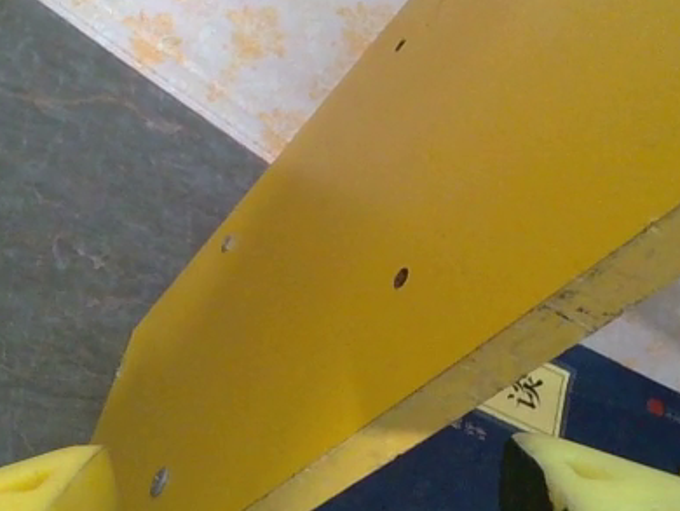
Now find how far the spot at <229, 204> is from the spot at <564, 381>. I need it in mm. No need to be exact. Digits only.
Answer: 357
Now find how far the spot at <232, 180> is from the spot at <65, 204>. I need it in mm. No need to be exact. Digits only.
Answer: 165
Now find how far the spot at <279, 229> is from the spot at <18, 208>. I need it in mm. No need to be exact. Digits only.
Answer: 249
I'd like to know which is nearer the camera: the spot at <279, 229> or the spot at <677, 377>.
Answer: spot at <279, 229>
